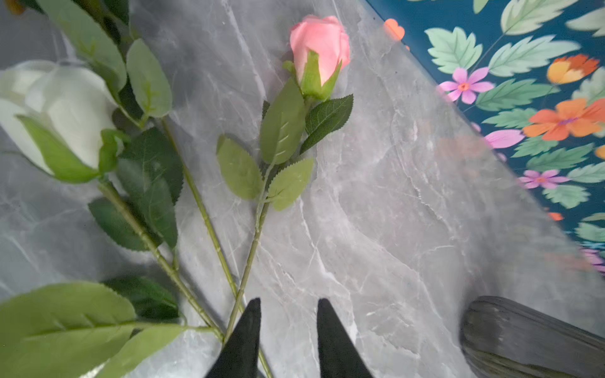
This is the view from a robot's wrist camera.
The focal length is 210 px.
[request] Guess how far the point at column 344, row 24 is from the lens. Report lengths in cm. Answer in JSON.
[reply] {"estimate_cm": 24.5}
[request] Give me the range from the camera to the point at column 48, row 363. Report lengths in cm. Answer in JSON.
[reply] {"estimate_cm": 10.3}
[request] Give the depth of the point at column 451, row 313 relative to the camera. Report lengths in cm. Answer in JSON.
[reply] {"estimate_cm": 27.5}
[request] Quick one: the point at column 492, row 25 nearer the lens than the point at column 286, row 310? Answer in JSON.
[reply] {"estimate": false}
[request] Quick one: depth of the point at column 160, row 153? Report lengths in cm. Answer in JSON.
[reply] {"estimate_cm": 13.8}
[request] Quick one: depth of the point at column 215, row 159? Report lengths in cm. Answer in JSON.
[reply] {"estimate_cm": 17.5}
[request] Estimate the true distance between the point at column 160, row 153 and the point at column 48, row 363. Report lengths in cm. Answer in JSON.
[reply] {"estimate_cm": 11.4}
